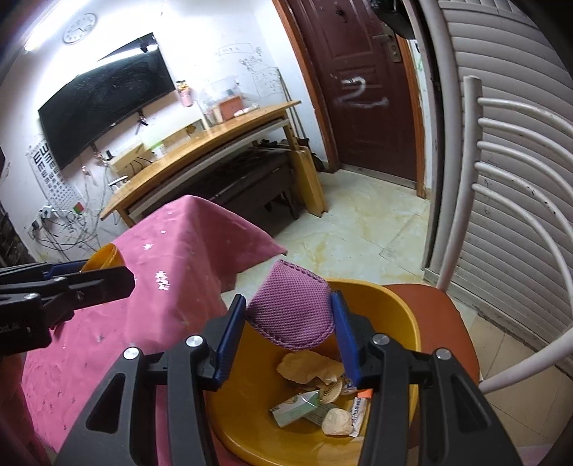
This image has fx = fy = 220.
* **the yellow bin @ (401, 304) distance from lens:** 8.0 inches
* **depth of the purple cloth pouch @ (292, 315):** 4.2 inches
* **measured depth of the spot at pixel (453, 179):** 19.1 inches
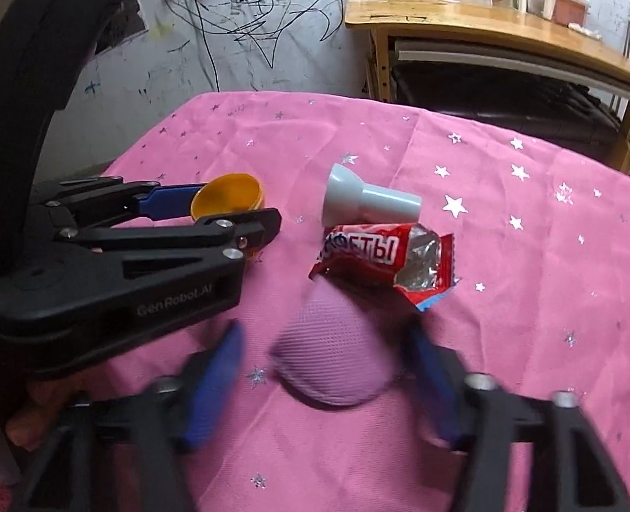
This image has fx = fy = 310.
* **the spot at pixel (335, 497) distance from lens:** 3.5 inches
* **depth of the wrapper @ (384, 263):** 4.1 inches
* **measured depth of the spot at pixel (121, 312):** 2.5 inches
